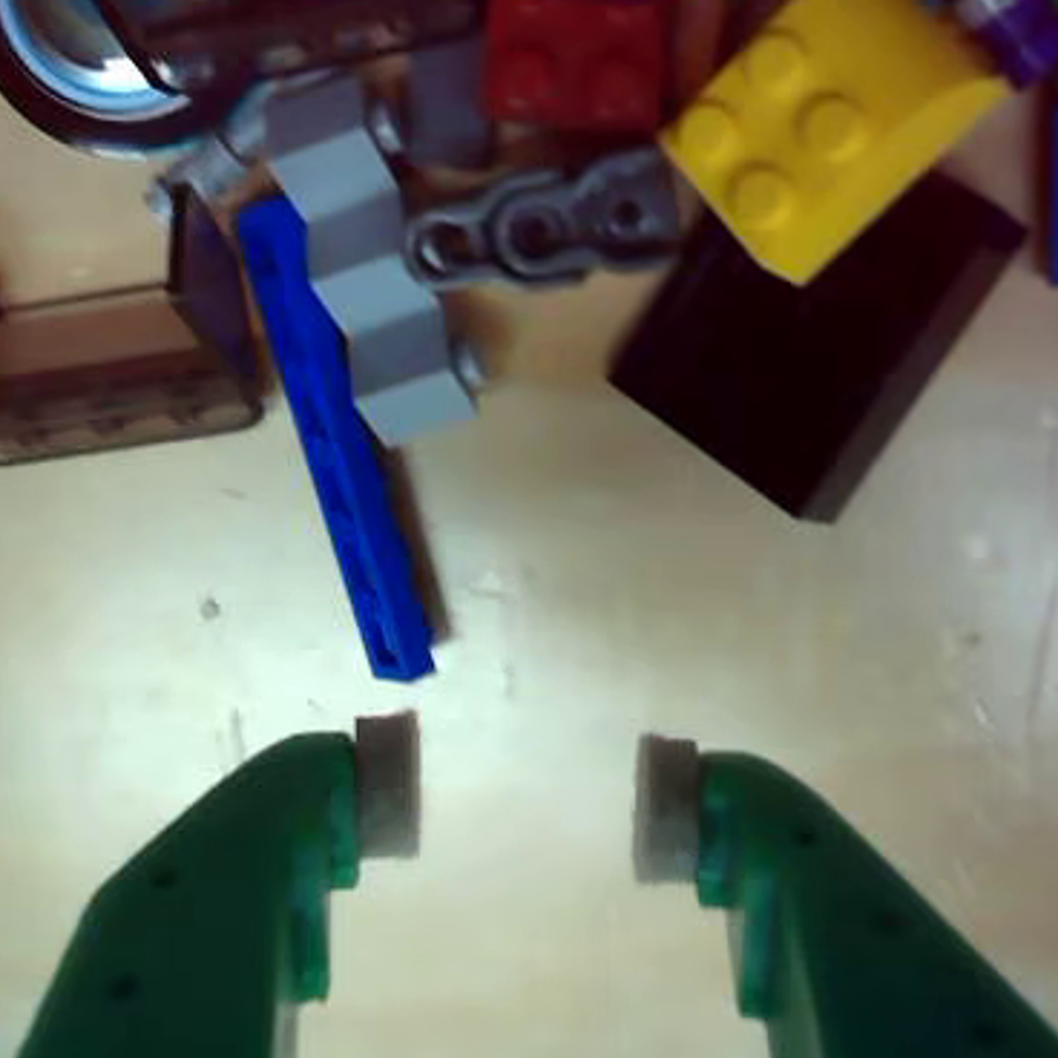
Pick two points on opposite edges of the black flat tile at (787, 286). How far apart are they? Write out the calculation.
Actual size: about 3.9 cm
Opposite edges: (696, 223), (928, 383)
Size in the image = sqrt((928 - 696)^2 + (383 - 223)^2) = 282 px
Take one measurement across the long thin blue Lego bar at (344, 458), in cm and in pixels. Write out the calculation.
Actual size: about 7.7 cm
Opposite edges: (264, 197), (413, 680)
Size in the image = sqrt((413 - 264)^2 + (680 - 197)^2) = 505 px
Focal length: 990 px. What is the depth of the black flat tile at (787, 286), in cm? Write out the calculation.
Distance from the camera = focal length * actual size / size in the image = 990 * 3.9 / 282 = 13.7 cm
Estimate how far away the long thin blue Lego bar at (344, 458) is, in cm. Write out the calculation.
Distance from the camera = focal length * actual size / size in the image = 990 * 7.7 / 505 = 15.1 cm
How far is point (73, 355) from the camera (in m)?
0.153
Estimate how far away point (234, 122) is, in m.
0.138
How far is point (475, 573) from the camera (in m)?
0.166
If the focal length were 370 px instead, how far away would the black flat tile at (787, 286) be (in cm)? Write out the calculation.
Distance from the camera = focal length * actual size / size in the image = 370 * 3.9 / 282 = 5.1 cm
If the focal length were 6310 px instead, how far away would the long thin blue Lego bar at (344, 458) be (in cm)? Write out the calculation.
Distance from the camera = focal length * actual size / size in the image = 6310 * 7.7 / 505 = 96.2 cm
